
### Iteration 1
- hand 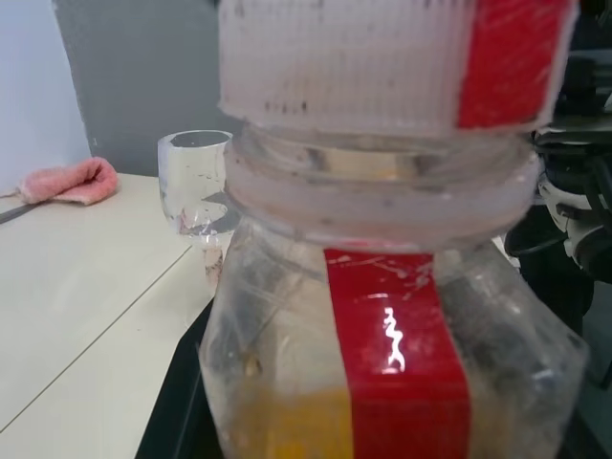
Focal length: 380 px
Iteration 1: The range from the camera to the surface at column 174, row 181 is two hundred seventy millimetres.
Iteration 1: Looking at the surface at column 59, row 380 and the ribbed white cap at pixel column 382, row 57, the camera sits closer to the ribbed white cap at pixel column 382, row 57.

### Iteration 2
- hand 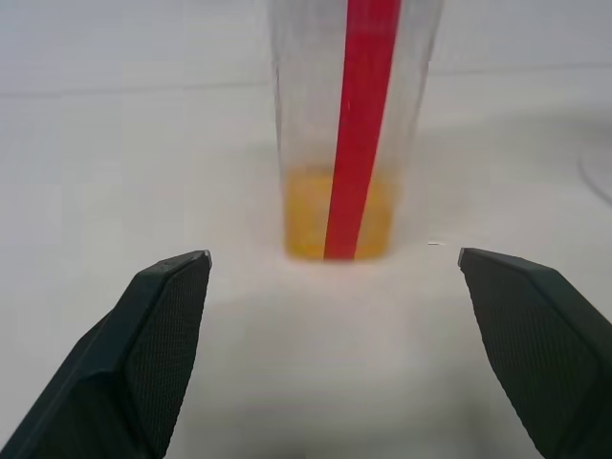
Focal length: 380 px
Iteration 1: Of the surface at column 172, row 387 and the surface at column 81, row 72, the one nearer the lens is the surface at column 172, row 387.
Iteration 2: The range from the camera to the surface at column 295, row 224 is one hundred fifty-nine millimetres.
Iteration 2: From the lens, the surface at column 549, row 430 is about sixty-seven millimetres away.
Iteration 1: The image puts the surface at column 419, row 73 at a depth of seventy-eight millimetres.
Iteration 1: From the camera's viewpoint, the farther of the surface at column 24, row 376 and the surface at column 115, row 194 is the surface at column 115, row 194.
